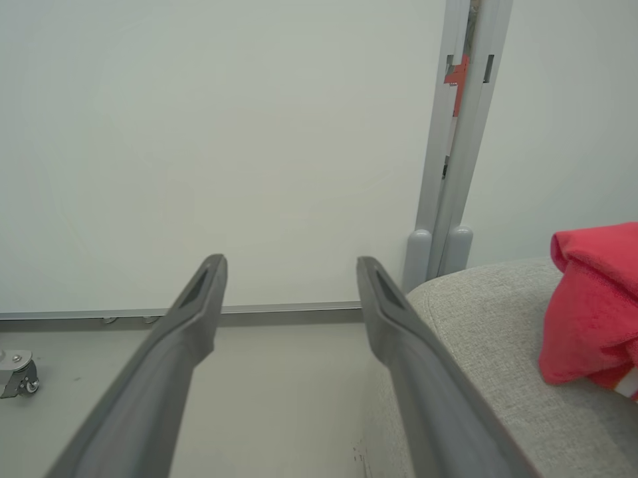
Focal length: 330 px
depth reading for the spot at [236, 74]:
432 millimetres
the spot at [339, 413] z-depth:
540 millimetres
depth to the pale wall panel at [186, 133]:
465 millimetres
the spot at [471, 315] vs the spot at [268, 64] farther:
the spot at [268, 64]
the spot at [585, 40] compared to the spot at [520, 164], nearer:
the spot at [585, 40]
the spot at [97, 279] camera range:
587 millimetres
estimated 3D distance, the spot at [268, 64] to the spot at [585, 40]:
419 millimetres
